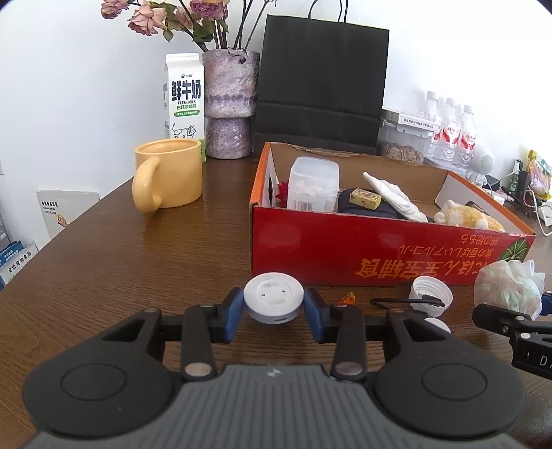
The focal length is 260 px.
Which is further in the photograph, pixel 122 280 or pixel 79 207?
pixel 79 207

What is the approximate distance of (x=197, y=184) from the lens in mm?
341

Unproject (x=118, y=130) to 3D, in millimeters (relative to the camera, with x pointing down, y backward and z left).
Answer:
(-297, -620, 464)

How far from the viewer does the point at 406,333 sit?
0.075 meters

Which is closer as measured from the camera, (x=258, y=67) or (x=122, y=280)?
(x=122, y=280)

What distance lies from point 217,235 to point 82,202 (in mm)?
803

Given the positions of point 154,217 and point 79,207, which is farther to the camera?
point 79,207

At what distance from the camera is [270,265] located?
201 mm

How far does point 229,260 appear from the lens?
0.238 meters

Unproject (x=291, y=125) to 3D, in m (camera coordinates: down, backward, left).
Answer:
(-0.213, -0.492, -0.034)

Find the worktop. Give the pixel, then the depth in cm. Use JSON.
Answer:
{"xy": [138, 269], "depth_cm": 21.4}

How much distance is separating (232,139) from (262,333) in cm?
44.8

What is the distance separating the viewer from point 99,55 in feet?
1.633

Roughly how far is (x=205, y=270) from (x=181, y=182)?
0.479 feet

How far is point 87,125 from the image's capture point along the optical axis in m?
0.612

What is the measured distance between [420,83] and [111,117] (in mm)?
857

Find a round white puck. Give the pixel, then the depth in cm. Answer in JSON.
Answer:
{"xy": [273, 296], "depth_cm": 13.7}

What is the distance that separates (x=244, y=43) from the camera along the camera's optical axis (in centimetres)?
47.7

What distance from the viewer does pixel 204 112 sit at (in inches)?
18.79
